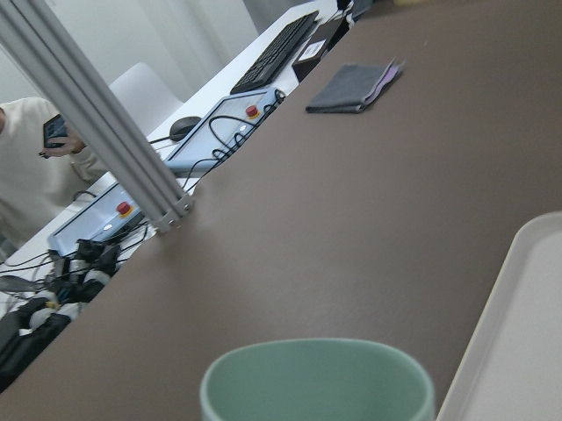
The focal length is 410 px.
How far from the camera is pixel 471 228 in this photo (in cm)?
38.6

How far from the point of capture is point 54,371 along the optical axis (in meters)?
0.45

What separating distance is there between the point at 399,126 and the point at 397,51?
0.982 ft

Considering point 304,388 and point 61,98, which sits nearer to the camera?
point 304,388

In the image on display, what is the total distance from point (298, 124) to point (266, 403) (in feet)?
1.90

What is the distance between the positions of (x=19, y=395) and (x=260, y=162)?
0.43 m

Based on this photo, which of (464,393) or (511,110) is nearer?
(464,393)

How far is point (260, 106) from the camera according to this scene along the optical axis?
0.99 m

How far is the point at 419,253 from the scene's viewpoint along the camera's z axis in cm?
38.7

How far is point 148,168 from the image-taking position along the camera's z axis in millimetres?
563

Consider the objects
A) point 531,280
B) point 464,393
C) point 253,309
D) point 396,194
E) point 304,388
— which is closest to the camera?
point 304,388

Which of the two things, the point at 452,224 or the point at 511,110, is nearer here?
the point at 452,224

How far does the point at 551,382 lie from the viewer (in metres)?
0.26

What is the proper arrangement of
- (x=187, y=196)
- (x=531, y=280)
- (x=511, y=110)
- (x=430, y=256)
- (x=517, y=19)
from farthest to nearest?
1. (x=517, y=19)
2. (x=187, y=196)
3. (x=511, y=110)
4. (x=430, y=256)
5. (x=531, y=280)

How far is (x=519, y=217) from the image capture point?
376 mm

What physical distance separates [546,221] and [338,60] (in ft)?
2.08

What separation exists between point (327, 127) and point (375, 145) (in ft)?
0.37

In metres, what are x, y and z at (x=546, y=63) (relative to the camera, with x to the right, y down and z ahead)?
(0.370, -0.209, 0.567)

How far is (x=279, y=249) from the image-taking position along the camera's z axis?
18.33 inches

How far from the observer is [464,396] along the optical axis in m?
0.27

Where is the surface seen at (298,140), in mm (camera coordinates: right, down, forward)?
(27, -116, 657)

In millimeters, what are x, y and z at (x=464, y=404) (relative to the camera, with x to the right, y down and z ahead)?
(120, 126, 268)

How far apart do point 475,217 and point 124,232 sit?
1.998 ft
